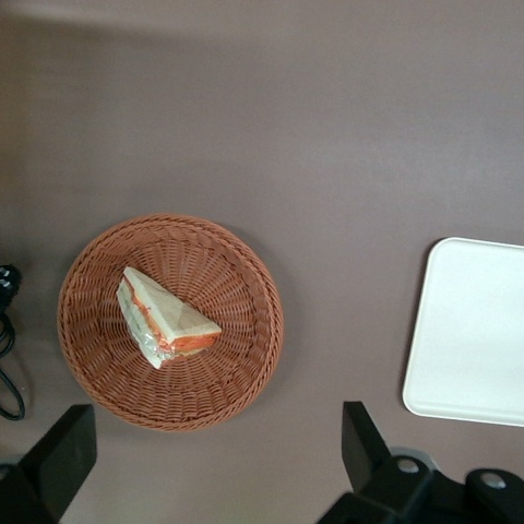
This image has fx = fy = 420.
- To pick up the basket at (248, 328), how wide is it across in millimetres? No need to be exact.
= 290
